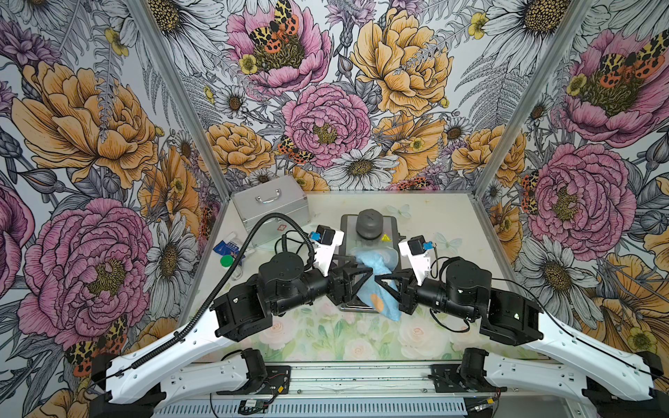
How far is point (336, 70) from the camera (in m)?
0.867
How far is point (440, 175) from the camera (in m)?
1.215
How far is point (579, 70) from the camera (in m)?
0.744
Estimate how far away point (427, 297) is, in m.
0.515
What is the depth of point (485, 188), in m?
1.228
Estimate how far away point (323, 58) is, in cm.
84.2
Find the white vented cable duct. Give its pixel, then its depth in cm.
(225, 408), 71.4 cm
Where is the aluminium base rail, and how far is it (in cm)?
(340, 380), 76.9 cm
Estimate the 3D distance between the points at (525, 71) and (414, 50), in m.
0.384
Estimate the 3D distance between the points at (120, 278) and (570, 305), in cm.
125.0
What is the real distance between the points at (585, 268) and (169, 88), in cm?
136.5
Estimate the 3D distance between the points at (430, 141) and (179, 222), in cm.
99.2
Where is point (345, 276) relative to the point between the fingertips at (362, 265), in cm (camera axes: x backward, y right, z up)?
8.3, -3.9, -0.4
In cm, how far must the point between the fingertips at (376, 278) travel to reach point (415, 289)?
10.9
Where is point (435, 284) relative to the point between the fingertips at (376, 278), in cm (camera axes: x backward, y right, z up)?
7.7, 10.5, 0.7
